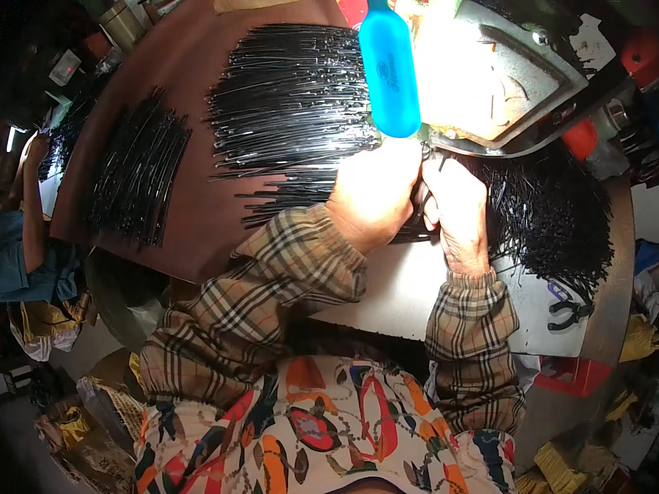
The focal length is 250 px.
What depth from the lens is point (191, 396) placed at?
6.38 inches

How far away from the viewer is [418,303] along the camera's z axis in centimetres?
30.7

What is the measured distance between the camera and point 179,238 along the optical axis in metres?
0.313

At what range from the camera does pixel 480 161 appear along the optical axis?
0.313m

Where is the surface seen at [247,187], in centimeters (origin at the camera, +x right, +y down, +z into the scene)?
(-11.0, -8.1, 32.2)

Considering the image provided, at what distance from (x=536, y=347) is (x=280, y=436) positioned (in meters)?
0.423

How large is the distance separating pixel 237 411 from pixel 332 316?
0.538ft

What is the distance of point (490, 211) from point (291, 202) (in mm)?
279

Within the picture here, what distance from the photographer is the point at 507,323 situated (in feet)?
0.726

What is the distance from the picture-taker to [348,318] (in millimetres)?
304

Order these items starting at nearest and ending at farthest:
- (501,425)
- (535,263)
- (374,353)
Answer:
(501,425)
(535,263)
(374,353)

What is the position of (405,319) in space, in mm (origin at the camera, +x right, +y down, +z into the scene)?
(98, 93, 305)

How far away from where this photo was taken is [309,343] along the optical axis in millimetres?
383

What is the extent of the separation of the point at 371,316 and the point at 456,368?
13.1cm

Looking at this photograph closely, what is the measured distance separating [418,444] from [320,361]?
0.616 feet

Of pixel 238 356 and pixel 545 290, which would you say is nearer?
pixel 238 356

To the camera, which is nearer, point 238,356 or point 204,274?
point 238,356

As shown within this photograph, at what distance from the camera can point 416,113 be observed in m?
0.113

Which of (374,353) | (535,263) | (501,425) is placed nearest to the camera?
(501,425)

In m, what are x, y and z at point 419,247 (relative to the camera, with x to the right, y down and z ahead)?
(0.117, 0.000, 0.316)

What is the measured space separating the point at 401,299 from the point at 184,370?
0.259m

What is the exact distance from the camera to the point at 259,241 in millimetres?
209
